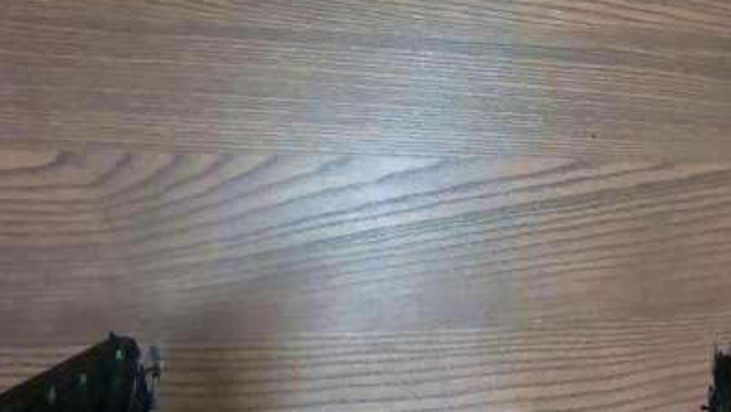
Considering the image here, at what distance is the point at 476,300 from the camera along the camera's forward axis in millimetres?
426

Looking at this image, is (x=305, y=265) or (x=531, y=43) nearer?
(x=305, y=265)

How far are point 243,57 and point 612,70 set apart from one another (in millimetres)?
283

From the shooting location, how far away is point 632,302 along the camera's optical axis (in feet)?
1.43

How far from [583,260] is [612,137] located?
100 mm

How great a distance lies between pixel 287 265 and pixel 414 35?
189 mm

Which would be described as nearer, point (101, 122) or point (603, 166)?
point (101, 122)

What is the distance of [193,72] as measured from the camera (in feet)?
1.38

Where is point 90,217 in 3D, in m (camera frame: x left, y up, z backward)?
(0.174, -0.006, -0.408)

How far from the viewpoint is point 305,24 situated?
431 mm

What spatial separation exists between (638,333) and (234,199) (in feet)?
1.02

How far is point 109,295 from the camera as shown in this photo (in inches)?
15.97

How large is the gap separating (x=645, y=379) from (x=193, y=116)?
0.38m

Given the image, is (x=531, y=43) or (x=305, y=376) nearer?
(x=305, y=376)

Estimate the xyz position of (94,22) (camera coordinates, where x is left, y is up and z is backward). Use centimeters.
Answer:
(18.1, 12.4, -41.8)

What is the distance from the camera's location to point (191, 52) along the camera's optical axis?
422mm

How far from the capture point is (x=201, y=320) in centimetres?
40.9

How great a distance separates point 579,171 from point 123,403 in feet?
1.31

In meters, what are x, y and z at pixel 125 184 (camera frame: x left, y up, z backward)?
(0.155, 0.015, -0.412)

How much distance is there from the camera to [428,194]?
1.407ft

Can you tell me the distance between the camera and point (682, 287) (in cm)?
44.1
